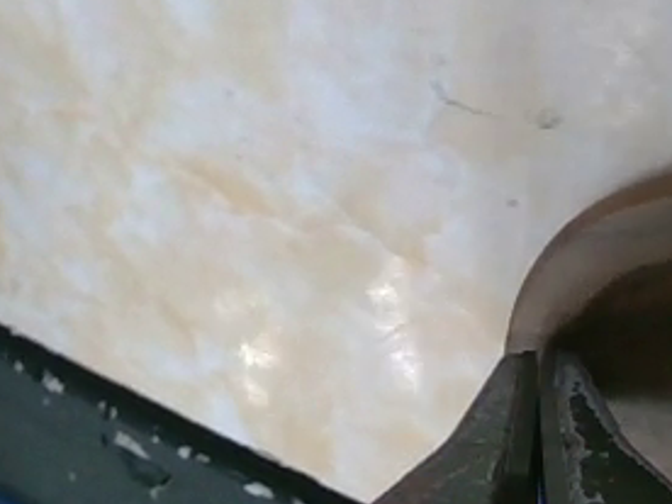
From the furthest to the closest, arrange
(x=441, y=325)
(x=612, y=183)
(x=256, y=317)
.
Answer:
1. (x=256, y=317)
2. (x=441, y=325)
3. (x=612, y=183)

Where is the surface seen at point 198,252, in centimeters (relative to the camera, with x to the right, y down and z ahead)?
(-2.5, 0.0, 21.3)

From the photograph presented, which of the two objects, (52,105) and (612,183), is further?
(52,105)

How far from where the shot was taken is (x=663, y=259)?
0.422ft

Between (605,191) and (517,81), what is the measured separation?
0.062 ft

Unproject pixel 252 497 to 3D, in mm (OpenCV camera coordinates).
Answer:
(-17, 54, 242)

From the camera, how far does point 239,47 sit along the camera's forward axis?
0.176 metres

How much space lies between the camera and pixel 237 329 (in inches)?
8.54

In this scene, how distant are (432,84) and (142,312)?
0.111 metres

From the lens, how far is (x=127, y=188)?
22.0cm

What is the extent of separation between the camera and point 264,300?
0.206 m

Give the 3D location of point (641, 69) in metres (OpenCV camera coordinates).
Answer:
(0.037, -0.022, 0.125)

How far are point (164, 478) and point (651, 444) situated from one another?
15.2 cm

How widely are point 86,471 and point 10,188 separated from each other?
83 millimetres

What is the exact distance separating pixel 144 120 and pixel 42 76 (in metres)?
0.030

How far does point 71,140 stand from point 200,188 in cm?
3.8

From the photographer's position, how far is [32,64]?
22.3cm

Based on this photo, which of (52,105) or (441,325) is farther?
(52,105)

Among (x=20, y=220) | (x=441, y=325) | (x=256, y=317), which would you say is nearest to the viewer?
(x=441, y=325)

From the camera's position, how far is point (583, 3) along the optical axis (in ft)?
0.414

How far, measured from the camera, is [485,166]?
150 mm

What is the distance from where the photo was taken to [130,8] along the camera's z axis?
0.192 m
